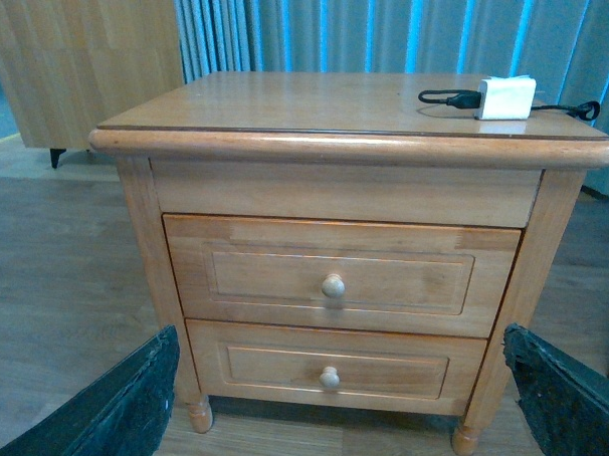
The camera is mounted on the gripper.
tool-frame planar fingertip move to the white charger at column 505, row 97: Right by 18 cm and up by 0 cm
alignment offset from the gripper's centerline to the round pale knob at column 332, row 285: Right by 2 cm and down by 18 cm
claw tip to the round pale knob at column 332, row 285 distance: 33 cm
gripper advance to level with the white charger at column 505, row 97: 32 cm
